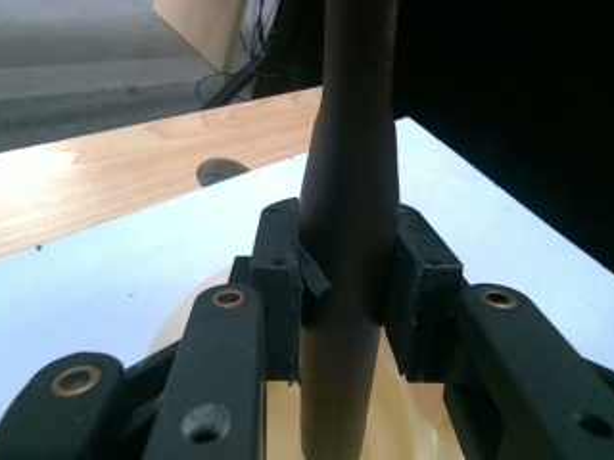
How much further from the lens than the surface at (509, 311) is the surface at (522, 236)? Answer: 326 millimeters
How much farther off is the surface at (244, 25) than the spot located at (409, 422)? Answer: 1399 millimeters
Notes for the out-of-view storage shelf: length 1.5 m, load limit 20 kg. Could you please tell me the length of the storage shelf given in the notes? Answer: The notes give the storage shelf's length as 1.5 m.
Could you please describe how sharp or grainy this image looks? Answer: The image is somewhat soft and grainy, with low resolution.
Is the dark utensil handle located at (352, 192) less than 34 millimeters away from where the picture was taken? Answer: no
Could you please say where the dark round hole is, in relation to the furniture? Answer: In the light wooden surface
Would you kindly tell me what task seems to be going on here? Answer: A gripper seems to be holding a dark, elongated object upright over a pale yellowish item.
